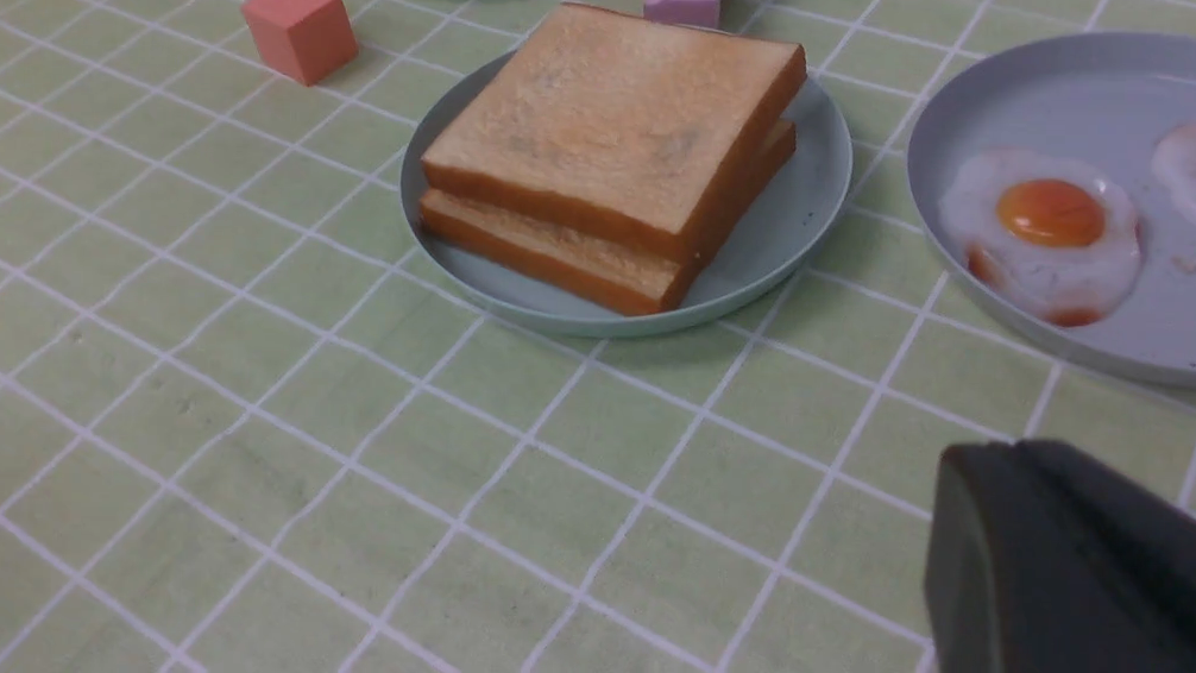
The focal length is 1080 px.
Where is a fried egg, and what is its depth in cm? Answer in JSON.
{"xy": [1039, 219], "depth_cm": 40.9}
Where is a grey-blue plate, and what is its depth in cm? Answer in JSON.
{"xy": [1082, 94], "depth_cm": 46.5}
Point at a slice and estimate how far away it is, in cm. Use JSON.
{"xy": [628, 278], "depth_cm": 39.6}
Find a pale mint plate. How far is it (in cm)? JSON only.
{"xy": [775, 237], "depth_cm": 42.8}
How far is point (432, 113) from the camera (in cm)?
47.6
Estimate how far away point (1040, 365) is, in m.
0.375
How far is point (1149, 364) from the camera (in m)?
0.350
